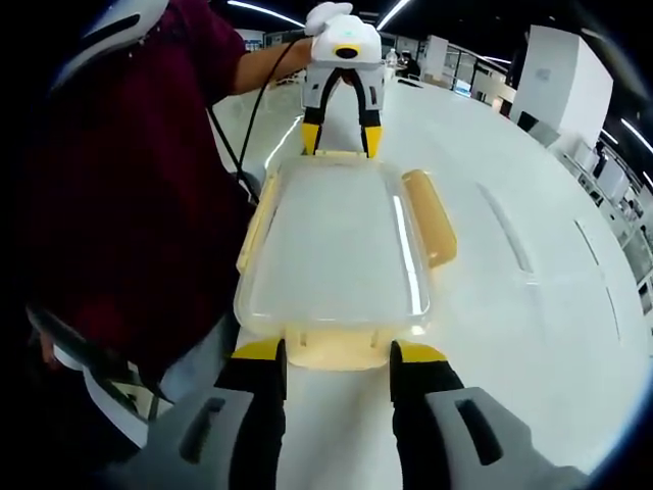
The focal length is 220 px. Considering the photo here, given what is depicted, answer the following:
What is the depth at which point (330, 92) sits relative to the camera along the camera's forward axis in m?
0.219

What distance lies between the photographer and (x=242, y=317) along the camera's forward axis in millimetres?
127

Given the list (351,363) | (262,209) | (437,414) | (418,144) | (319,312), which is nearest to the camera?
(437,414)

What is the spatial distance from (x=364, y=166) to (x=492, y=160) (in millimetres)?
309

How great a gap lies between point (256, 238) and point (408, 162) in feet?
0.734

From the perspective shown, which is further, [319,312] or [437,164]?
[437,164]

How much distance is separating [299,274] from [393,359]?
3.46 inches

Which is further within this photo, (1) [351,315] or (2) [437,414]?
(1) [351,315]

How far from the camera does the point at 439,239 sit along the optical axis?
0.481 ft

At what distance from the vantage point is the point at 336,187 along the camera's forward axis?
215 mm

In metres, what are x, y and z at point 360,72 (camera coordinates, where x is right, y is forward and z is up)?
(0.026, 0.197, 0.215)

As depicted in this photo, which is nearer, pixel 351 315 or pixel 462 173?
pixel 351 315

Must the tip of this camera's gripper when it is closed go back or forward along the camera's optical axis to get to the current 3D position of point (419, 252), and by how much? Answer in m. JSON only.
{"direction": "forward", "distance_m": 0.037}

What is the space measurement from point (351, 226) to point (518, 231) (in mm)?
221

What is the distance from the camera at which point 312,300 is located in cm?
14.0

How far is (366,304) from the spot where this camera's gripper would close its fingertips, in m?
0.023

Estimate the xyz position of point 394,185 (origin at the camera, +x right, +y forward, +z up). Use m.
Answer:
(0.061, 0.224, 0.070)

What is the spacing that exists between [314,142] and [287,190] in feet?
0.252

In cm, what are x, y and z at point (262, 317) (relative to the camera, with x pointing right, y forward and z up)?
(-4.9, 12.9, -4.4)

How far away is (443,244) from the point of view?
142 mm

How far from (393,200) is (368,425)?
7.56 inches

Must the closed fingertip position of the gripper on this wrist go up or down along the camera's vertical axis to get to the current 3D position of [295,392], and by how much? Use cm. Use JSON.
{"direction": "down", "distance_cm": 2.8}

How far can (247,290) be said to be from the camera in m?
0.139

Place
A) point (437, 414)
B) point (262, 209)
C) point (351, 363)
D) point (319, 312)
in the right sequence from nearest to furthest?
point (437, 414)
point (351, 363)
point (319, 312)
point (262, 209)

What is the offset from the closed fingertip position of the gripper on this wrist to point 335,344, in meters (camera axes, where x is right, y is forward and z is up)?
(-0.014, -0.010, 0.000)

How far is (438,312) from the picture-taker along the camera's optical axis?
0.460 ft

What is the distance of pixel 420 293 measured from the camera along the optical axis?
147 mm
